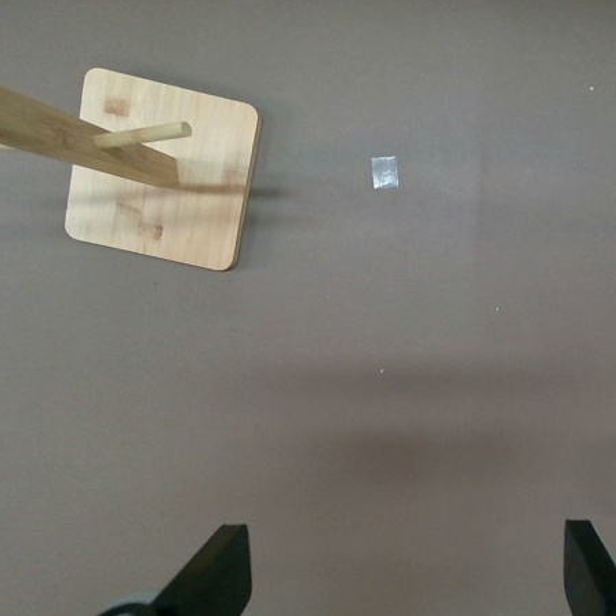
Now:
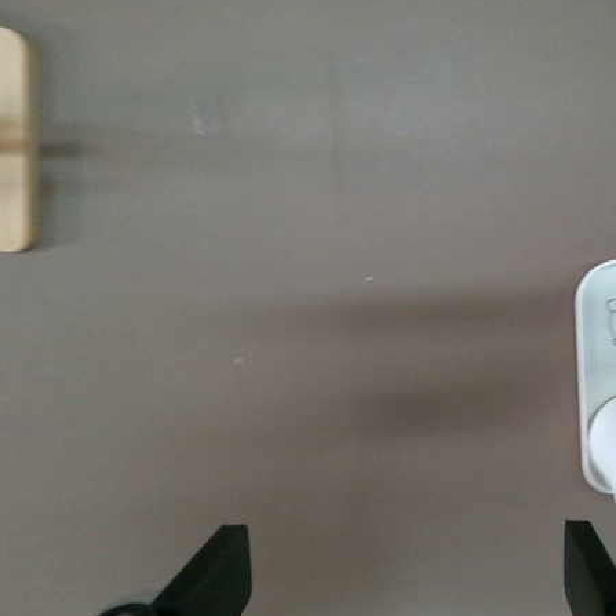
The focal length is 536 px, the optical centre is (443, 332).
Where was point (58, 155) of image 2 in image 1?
[264, 197]
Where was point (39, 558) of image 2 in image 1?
[193, 532]
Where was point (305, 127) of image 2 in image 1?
[458, 185]
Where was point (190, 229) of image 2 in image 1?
[358, 260]
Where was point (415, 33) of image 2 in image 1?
[550, 119]
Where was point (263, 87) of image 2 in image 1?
[429, 153]
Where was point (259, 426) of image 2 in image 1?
[393, 428]
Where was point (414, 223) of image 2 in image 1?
[537, 266]
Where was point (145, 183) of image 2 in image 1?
[327, 222]
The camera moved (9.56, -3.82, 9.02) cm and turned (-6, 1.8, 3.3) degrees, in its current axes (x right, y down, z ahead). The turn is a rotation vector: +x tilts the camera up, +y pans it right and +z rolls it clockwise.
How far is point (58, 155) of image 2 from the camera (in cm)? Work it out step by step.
Same point in image 1: (264, 197)
Lens distortion: small
Without the rotation = (264, 197) rotated by (6, -1.8, -3.3) degrees = (229, 145)
Shift in x = 229 - 58 = 171 px
Pixels from centre = 229 - 443 = -214 px
Depth = (focal length * move right - pixels from centre * move ahead) / shift = (536 * 9.56 - (-214) * 9.02) / 171 = (5124.16 - (-1930.28)) / 171 = 7054.44 / 171 = 41.3 cm
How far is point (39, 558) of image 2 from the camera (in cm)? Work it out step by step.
Same point in image 1: (193, 532)
Lens distortion: small
Without the rotation = (193, 532) rotated by (6, -1.8, -3.3) degrees = (191, 487)
Shift in x = 191 - 39 = 152 px
Pixels from centre = 191 - 443 = -252 px
Depth = (focal length * move right - pixels from centre * move ahead) / shift = (536 * 9.56 - (-252) * 9.02) / 152 = (5124.16 - (-2273.04)) / 152 = 7397.2 / 152 = 48.7 cm
